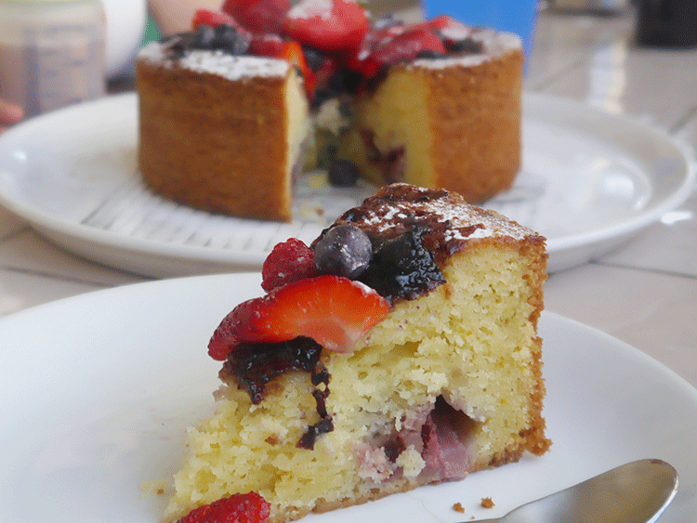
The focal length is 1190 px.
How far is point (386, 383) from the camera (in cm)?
26.2
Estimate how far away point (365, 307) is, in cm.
24.8
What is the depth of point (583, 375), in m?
0.276
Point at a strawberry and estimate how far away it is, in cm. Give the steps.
Pixel: (306, 314)
Edges: (216, 329), (387, 303)
Span in the image = √((387 − 216)² + (329 − 303)²) = 173 px
Physical span ≈ 3.6 cm
Distance = focal length × physical span ÷ span in the image = 1190 × 3.6 ÷ 173 = 24.8 cm
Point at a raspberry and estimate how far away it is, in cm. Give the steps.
Pixel: (287, 264)
Edges: (261, 282), (311, 249)
Span in the image = √((311 − 261)² + (282 − 249)²) = 60 px
Physical span ≈ 1.3 cm
Distance = focal length × physical span ÷ span in the image = 1190 × 1.3 ÷ 60 = 25.8 cm
